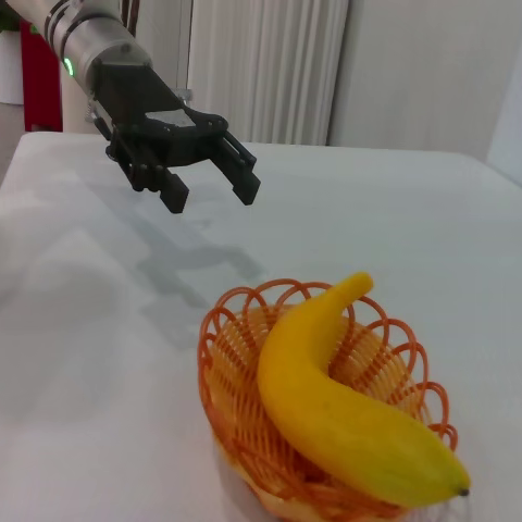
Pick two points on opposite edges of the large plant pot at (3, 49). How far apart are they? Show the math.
Physical size ≈ 34.9 cm
Opposite edges: (1, 33), (7, 102)
Apparent size = √((7 - 1)² + (102 - 33)²) = 69 px
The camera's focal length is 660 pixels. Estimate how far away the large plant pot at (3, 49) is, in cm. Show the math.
Depth = focal length × physical size / apparent size = 660 × 34.9 / 69 = 333.8 cm
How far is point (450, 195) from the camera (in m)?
0.781
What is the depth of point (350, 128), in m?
1.699
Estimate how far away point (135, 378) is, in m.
0.398
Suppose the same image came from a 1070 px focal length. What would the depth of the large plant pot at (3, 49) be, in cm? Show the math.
Depth = focal length × physical size / apparent size = 1070 × 34.9 / 69 = 541.2 cm
